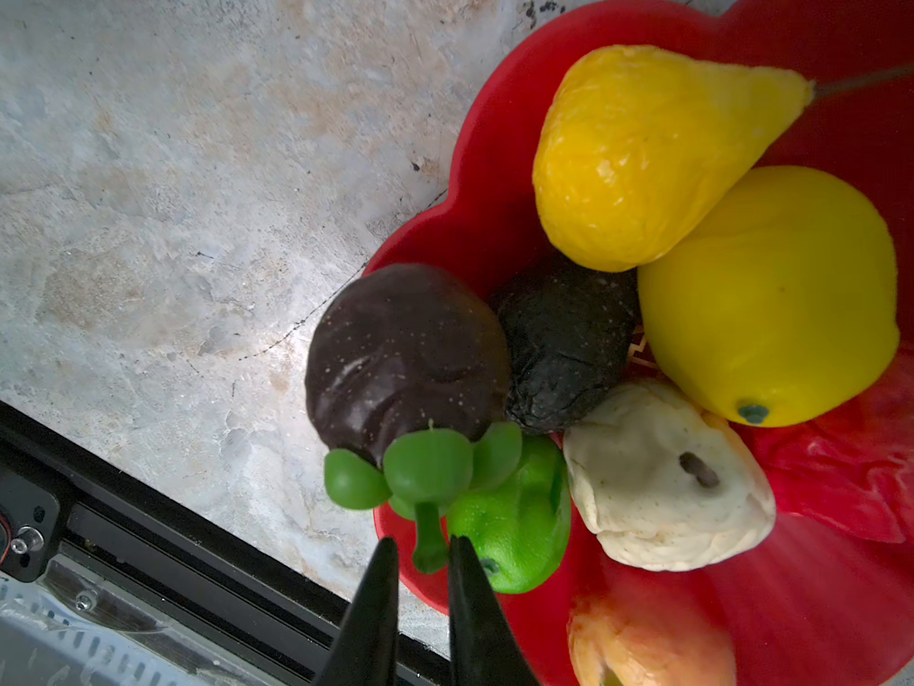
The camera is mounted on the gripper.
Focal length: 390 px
Prompt: Left of the end effector or right of it, where's the red bowl seen at (492, 177)? Tell me briefly.
Response: My answer: right.

Prompt: How far should I advance the hand so its fingertips are level with the red bowl seen at (492, 177)? Tell me briefly.
Response: The red bowl seen at (492, 177): 7.7 cm.

Prompt: Sideways adjustment for the dark fruit seen at (404, 350)? Tell me briefly.
Response: About 0.3 cm left.

Prompt: How far away along the pointing direction is the dark fruit seen at (404, 350) from the gripper fingertips? Tell me briefly.
Response: 2.0 cm forward.

